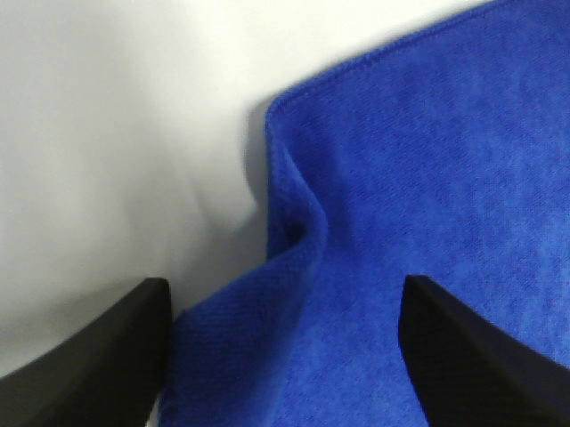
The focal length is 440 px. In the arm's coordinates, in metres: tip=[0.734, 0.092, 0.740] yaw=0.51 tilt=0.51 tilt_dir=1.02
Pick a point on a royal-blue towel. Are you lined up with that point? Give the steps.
Royal-blue towel: pixel (419, 157)
Going straight down, the gripper lands at: (261, 292)
Offset right in the picture ≈ 0.057 m
Offset up in the picture ≈ 0.041 m
Picture right, in the arm's axes = (cos(yaw), sin(yaw)) = (cos(0.51), sin(0.51)) = (0.873, 0.488)
Picture up, in the arm's axes = (-sin(yaw), cos(yaw)) = (-0.488, 0.873)
Move = offset right × picture right + offset up × picture up = 0.057 × (0.873, 0.488) + 0.041 × (-0.488, 0.873) = (0.030, 0.064) m
Target = tip + move = (0.734, 0.092) + (0.030, 0.064) = (0.764, 0.156) m
Length of the move = √(0.030² + 0.064²) = 0.071 m
Lined up (within 0.02 m)? 0.071 ≥ 0.02, so no
